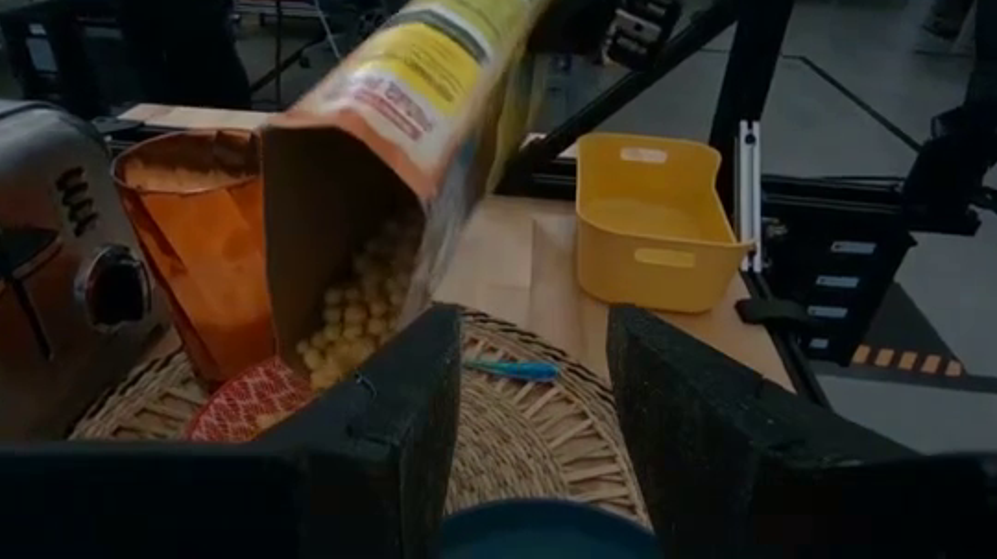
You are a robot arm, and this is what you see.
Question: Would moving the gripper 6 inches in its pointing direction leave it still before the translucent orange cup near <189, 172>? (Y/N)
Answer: Y

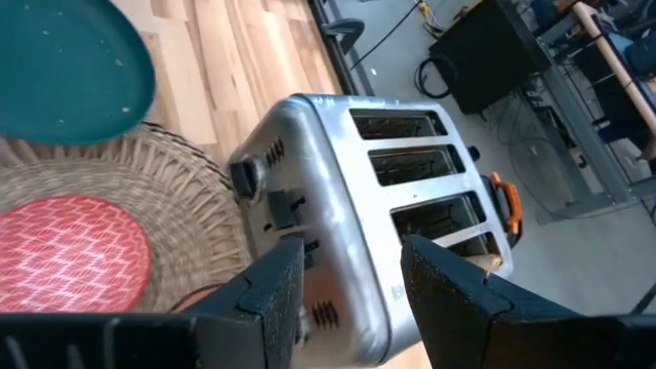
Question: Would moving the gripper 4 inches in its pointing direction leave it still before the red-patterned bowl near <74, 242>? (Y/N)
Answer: Y

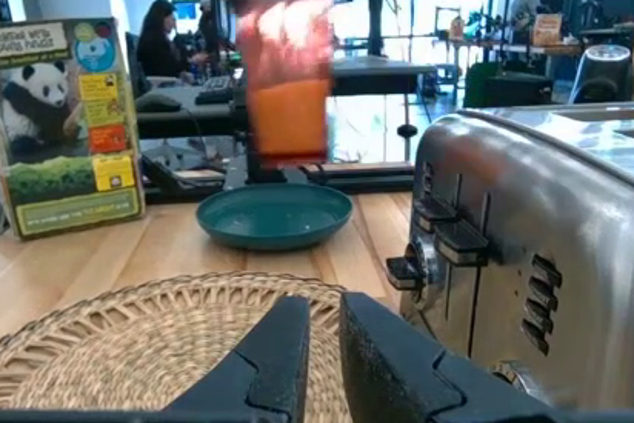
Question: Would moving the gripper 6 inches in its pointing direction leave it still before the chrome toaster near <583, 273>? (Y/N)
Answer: N

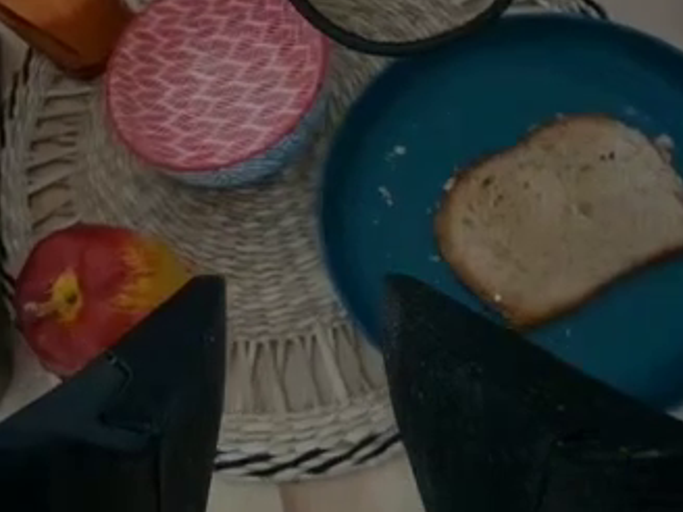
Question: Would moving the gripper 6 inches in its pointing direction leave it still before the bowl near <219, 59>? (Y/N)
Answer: Y

